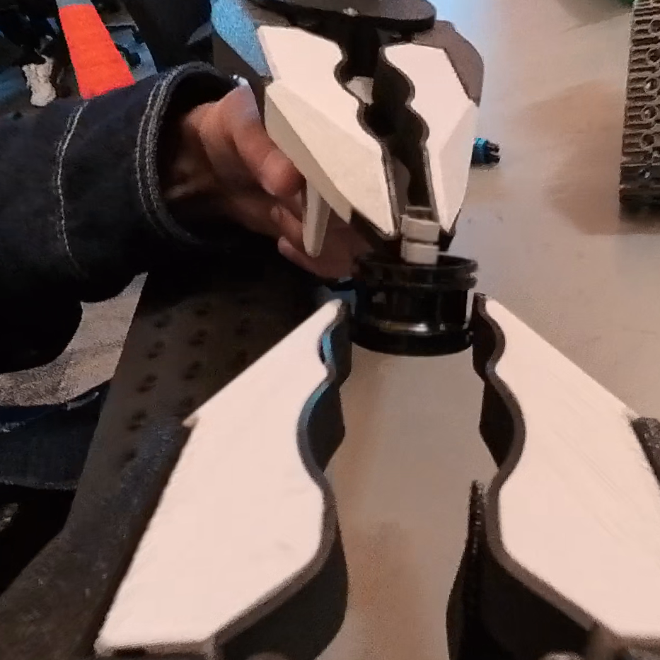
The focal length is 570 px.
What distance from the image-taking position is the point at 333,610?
73mm

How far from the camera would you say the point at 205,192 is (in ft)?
1.007

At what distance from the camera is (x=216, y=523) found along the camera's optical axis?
0.255 feet

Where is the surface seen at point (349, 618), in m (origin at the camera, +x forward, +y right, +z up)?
(0.189, 0.008, -0.099)

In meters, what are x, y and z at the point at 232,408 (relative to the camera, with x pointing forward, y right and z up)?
(0.100, -0.015, -0.014)

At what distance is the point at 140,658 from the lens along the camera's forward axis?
0.063 metres

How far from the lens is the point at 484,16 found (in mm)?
514

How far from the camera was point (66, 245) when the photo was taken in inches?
12.39

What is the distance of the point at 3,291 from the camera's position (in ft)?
1.110

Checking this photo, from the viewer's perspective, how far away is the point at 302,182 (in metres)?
0.214

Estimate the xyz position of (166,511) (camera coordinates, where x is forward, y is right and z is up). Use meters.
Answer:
(0.081, -0.021, -0.025)

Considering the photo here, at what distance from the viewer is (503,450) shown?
10.2 centimetres
